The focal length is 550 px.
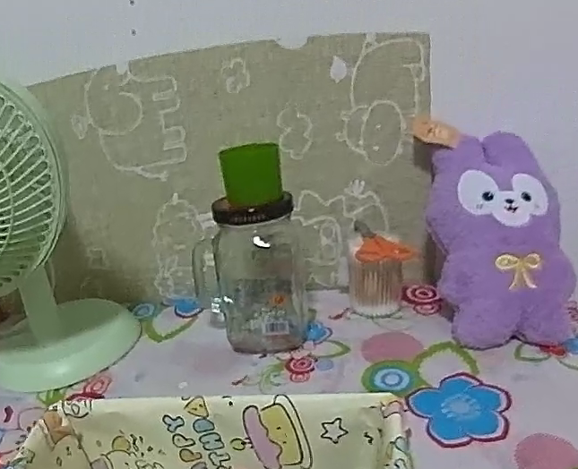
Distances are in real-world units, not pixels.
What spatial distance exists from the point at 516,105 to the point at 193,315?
0.423m

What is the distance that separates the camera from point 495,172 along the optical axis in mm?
514

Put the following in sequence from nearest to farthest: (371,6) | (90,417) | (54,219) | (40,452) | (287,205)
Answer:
(40,452), (90,417), (54,219), (287,205), (371,6)

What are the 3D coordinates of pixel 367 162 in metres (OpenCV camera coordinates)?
(0.084, -0.079, 0.589)

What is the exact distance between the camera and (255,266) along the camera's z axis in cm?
47.3

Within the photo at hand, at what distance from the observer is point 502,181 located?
0.505m

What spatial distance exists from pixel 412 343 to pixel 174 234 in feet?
0.970

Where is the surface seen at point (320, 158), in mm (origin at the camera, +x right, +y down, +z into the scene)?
(33, -82, 591)

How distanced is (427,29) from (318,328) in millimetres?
333

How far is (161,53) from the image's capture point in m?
0.562

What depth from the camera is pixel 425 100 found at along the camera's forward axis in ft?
1.850

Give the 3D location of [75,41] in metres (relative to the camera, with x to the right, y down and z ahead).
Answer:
(-0.227, -0.226, 0.559)

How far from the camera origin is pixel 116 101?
58.1 centimetres

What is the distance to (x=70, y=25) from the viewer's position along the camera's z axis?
0.552 m

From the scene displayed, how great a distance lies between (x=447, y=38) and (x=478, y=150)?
4.89 inches

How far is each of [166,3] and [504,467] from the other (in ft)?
1.746

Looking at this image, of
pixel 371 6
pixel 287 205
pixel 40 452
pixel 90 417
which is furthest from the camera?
pixel 371 6

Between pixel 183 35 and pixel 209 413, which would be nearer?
pixel 209 413

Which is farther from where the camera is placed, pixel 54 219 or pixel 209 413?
pixel 54 219

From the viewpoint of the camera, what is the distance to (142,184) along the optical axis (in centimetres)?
60.9

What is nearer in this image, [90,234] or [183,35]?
[183,35]

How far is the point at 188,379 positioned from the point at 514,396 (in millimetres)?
282

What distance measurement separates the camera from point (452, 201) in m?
0.510
